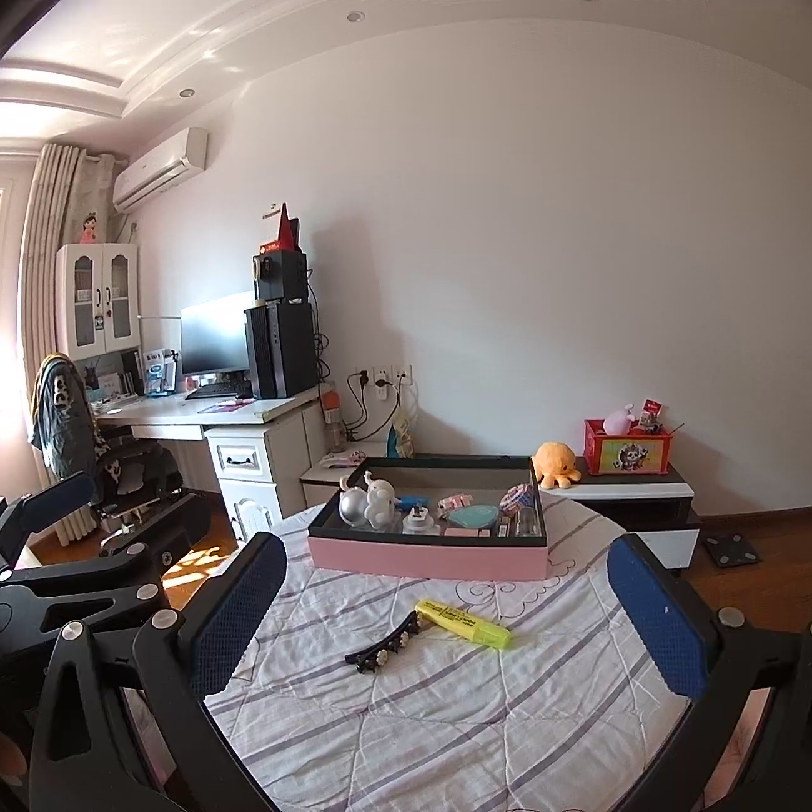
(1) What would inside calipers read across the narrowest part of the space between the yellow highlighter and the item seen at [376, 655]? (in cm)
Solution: About 1.2 centimetres.
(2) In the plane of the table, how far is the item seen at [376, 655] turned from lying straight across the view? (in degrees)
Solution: About 38°.
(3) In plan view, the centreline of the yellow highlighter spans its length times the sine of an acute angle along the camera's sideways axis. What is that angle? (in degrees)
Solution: About 46°.
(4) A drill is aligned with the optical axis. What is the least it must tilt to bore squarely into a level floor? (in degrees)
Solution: About 77°.
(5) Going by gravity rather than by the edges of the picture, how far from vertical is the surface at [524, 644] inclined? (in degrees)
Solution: About 90°.
